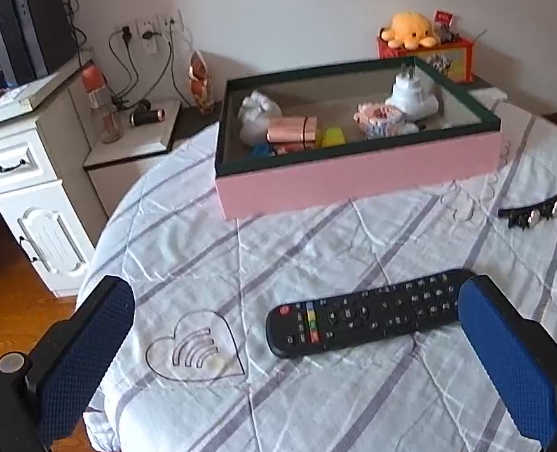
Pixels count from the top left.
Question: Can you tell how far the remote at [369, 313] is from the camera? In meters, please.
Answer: 0.248 m

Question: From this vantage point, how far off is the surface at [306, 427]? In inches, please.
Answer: 8.0 in

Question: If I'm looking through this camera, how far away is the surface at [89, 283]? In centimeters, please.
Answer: 32.2 cm

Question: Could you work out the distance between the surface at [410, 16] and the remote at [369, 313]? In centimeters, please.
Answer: 126.5 cm

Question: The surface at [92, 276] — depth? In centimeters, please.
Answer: 32.8 cm

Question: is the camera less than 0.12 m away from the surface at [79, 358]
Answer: yes

